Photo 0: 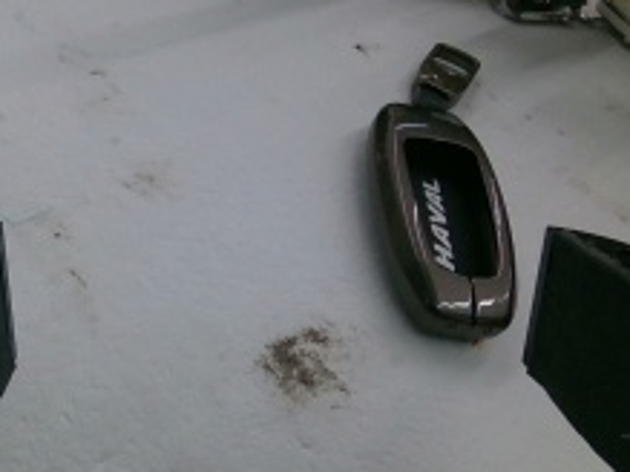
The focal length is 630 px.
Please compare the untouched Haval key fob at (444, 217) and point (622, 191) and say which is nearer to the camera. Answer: Pretty sure it's the untouched Haval key fob at (444, 217).
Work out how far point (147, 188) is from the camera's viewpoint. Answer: Roughly 0.187 meters.
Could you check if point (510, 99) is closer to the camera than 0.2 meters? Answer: no
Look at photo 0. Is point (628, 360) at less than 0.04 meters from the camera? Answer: no
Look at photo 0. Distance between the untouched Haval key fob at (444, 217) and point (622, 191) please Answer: Around 0.092 meters, point to point.
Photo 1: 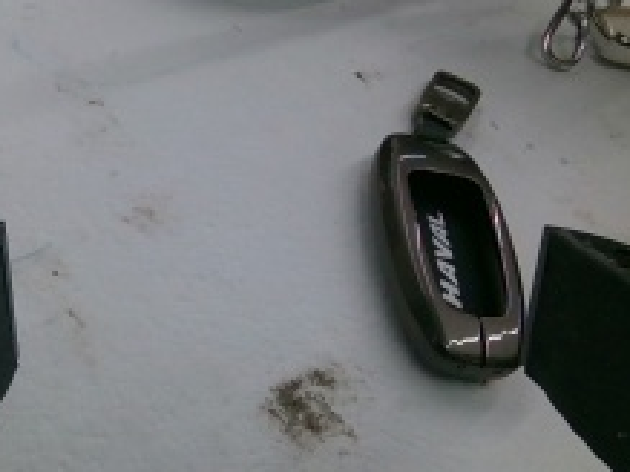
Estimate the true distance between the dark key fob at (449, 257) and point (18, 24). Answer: Somewhere around 0.182 meters.
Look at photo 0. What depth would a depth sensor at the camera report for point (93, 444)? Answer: Its depth is about 0.135 meters.
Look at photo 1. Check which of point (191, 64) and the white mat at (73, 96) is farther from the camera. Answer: The farther one is point (191, 64).
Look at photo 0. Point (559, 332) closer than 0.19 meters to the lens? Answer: yes
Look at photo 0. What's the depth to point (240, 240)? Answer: About 0.186 meters from the camera.
